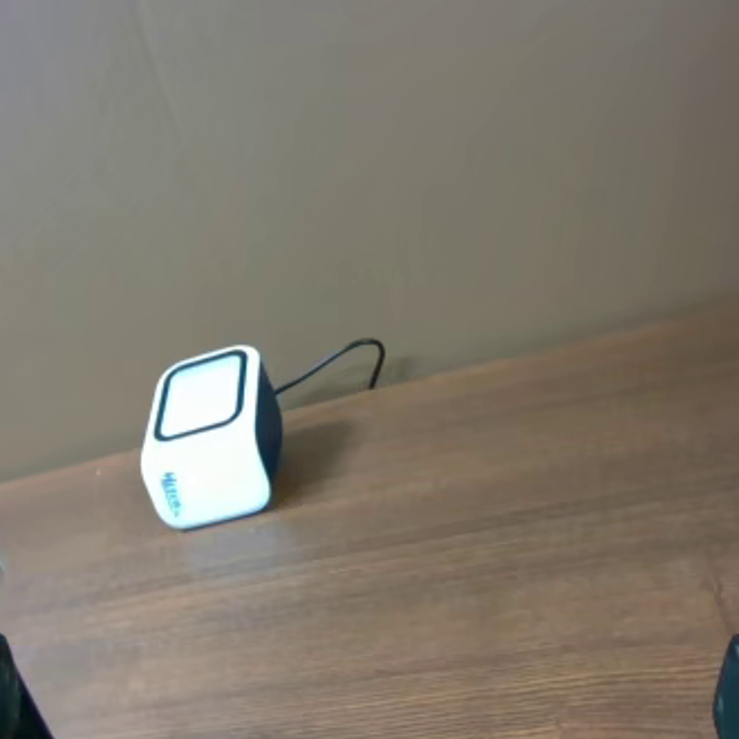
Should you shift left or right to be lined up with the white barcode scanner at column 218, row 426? Confirmed: left.
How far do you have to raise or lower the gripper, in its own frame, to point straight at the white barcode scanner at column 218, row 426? Move the gripper 0.158 m down.
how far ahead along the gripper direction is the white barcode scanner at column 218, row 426 Estimated 0.386 m.
